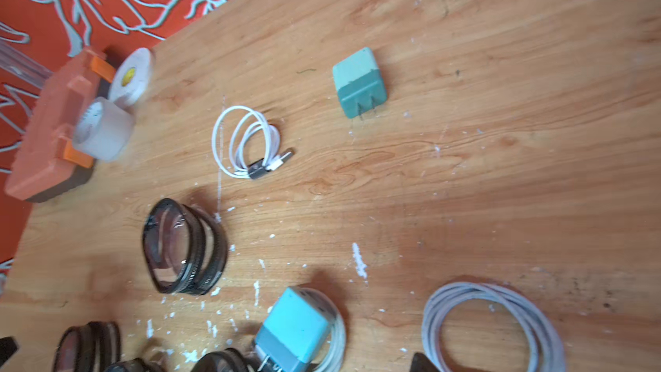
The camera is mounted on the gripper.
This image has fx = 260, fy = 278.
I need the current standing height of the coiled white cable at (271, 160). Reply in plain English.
As it sits, the coiled white cable at (271, 160) is 2.7 cm tall.

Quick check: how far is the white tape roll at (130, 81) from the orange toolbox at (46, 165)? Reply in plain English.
The distance of the white tape roll at (130, 81) from the orange toolbox at (46, 165) is about 19.9 cm.

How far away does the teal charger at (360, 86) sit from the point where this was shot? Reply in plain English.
The distance from the camera to the teal charger at (360, 86) is 23.1 cm.

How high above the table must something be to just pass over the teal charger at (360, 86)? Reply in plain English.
Measured up from the table, the highest point of the teal charger at (360, 86) is at 2.7 cm.

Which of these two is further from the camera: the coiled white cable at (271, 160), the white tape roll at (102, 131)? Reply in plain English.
Out of the coiled white cable at (271, 160) and the white tape roll at (102, 131), the one further from the camera is the white tape roll.

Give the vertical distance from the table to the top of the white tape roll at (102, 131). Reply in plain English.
The top of the white tape roll at (102, 131) is 4.5 cm above the table.

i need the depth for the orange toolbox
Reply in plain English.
From the viewpoint of this photo, the orange toolbox is 44.3 cm away.

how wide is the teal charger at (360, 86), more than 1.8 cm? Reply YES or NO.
YES

